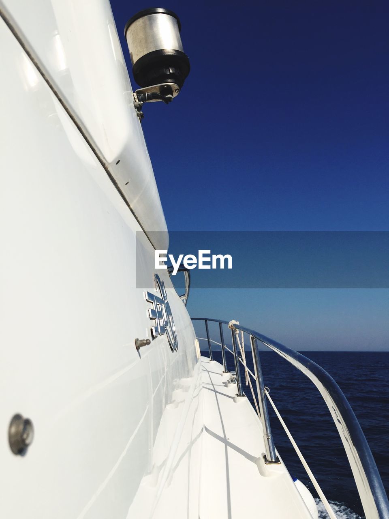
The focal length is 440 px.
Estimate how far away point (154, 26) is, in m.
1.298
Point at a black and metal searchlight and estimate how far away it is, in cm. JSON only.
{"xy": [157, 55], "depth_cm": 131.3}
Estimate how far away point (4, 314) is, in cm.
55.4
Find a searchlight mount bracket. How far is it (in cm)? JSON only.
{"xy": [154, 95], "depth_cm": 132.0}
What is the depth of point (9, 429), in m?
0.537
